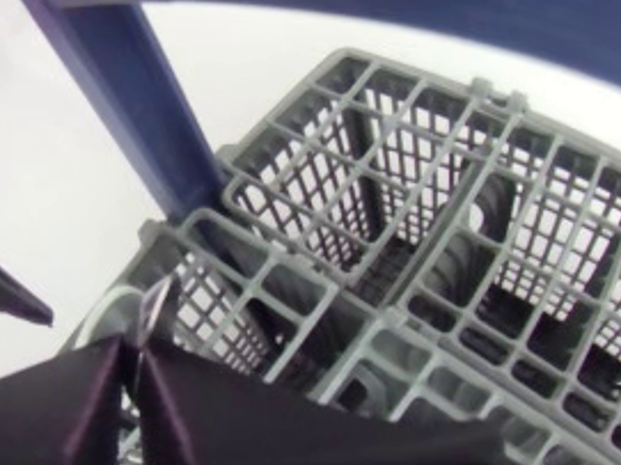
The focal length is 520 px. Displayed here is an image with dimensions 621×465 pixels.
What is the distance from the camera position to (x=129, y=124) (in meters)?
0.104

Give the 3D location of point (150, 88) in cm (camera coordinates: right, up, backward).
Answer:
(-3.3, 3.0, -10.3)

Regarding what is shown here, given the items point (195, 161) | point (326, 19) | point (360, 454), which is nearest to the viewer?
point (360, 454)

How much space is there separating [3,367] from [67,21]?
0.865ft

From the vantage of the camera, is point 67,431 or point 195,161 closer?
point 67,431

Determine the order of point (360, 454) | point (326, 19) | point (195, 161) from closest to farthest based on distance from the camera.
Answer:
point (360, 454) < point (195, 161) < point (326, 19)

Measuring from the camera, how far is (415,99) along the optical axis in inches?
6.07

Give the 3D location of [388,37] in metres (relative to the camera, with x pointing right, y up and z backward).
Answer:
(0.060, 0.131, -0.344)

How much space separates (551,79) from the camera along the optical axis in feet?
0.973

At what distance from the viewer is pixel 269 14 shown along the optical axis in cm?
38.9

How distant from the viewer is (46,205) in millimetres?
331

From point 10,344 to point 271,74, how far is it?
0.814ft

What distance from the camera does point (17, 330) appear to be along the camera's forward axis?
0.278 metres

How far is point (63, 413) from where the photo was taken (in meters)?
0.050

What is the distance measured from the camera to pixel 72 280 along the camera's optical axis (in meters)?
0.290

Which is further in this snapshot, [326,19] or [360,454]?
[326,19]

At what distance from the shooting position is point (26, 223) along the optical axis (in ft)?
1.063

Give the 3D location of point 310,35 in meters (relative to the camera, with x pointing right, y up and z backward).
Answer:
(0.006, 0.141, -0.363)

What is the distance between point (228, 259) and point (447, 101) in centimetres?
8.1

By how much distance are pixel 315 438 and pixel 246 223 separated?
100mm

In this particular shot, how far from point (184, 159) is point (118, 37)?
43 mm
